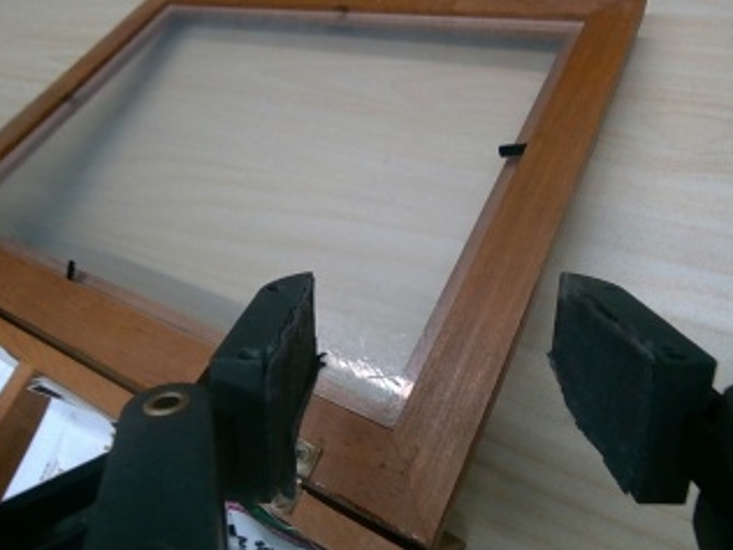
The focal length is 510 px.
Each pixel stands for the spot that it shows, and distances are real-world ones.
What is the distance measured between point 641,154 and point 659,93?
0.026 m

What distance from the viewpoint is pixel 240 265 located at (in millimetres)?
209

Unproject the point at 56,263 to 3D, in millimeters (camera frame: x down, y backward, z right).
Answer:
(-4, -183, -110)

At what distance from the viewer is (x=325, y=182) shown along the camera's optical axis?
0.211 metres

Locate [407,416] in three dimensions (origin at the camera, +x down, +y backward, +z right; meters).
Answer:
(0.032, -0.113, 0.009)

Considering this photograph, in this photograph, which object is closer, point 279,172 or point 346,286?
point 346,286

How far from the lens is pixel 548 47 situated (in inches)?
7.64

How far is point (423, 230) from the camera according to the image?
18.6 centimetres

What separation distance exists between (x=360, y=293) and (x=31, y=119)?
184mm

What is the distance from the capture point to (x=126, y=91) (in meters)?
0.287

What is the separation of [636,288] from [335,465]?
0.349 feet

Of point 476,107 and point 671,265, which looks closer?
point 671,265

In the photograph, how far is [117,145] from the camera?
27.1 centimetres

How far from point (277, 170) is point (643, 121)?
0.480 ft

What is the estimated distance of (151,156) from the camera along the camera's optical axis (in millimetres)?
257

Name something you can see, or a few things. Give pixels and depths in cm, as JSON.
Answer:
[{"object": "lid", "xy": [307, 147], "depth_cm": 22.3}]

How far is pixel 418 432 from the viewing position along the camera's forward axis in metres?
0.110

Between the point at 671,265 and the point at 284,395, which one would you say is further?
the point at 671,265
